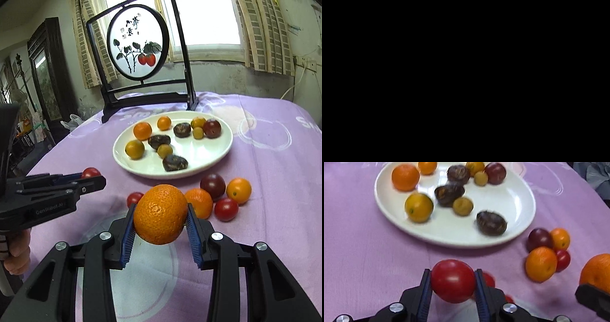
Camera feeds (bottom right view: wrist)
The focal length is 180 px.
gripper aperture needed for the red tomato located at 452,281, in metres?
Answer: Just about 0.028 m.
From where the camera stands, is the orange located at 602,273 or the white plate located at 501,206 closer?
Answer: The orange is nearer the lens.
